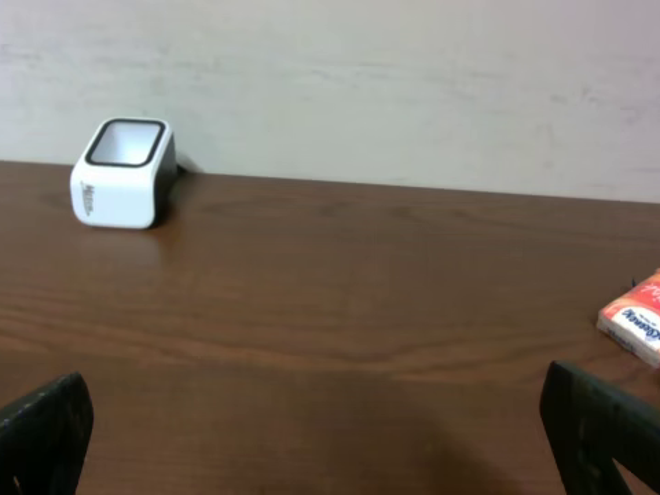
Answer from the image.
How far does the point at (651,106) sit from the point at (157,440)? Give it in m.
Approximately 0.654 m.
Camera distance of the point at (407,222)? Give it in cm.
The depth is 53.0 cm.
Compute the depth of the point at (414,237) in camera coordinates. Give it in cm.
Depth: 50.1 cm.
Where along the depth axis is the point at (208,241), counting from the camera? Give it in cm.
Estimated at 46.2 cm.
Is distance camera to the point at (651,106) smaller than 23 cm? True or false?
false
